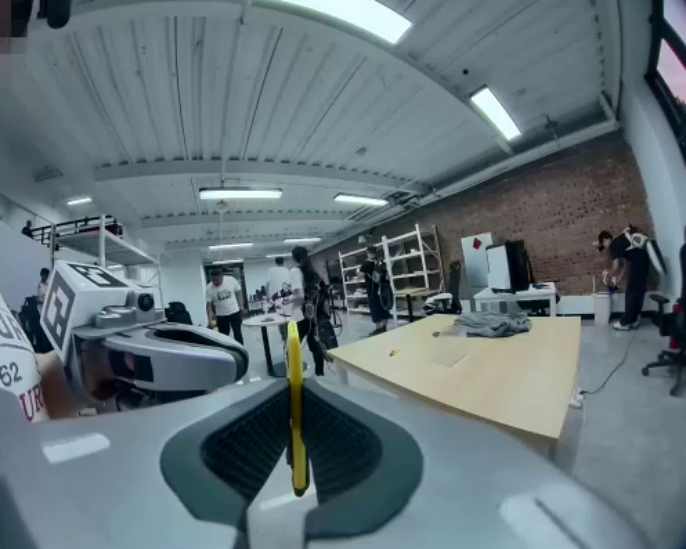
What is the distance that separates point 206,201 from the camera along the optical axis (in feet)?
10.912

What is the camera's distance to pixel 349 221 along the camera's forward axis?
18.065ft

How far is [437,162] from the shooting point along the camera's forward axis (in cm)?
351.4

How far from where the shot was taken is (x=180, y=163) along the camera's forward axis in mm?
2001

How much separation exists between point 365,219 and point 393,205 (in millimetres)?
823

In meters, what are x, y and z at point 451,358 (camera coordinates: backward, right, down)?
(-0.826, 0.465, 0.347)

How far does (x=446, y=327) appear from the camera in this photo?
126.7cm

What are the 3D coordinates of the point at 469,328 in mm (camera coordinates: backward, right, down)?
(-1102, 712, 292)

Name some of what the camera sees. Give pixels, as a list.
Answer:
- thin yellow utility knife (295,400)

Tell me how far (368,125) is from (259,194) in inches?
70.27

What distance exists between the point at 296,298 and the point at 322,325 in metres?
0.456

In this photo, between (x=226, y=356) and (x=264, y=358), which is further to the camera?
(x=264, y=358)

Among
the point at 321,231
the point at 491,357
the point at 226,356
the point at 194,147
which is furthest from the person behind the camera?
the point at 321,231

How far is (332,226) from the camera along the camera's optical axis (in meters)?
5.616

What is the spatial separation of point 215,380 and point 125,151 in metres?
3.119

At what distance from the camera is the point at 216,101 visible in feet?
4.701

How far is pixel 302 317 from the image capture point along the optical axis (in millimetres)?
2262

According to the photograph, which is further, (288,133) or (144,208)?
(144,208)
